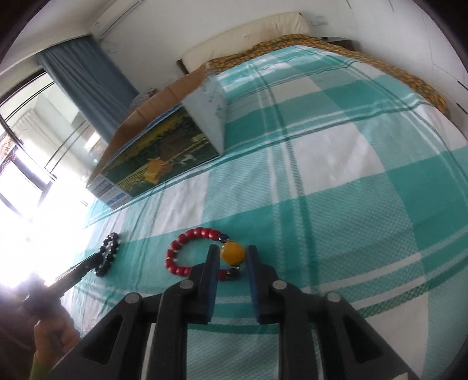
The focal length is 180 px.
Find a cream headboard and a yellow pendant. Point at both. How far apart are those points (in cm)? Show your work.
Cream headboard: at (208, 52), depth ≈ 162.5 cm
Yellow pendant: at (233, 255), depth ≈ 12.0 cm
Gap across the image ≈ 190.2 cm
Depth gap = 162.5 - 12.0 = 150.5 cm
Distance = √(gap across the image² + depth gap²) = √(190.2² + 150.5²) = 242.5 cm
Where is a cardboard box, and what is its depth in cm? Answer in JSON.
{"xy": [176, 131], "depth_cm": 18.8}
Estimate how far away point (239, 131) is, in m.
0.24
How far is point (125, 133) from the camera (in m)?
0.39
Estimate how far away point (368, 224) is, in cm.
9.5
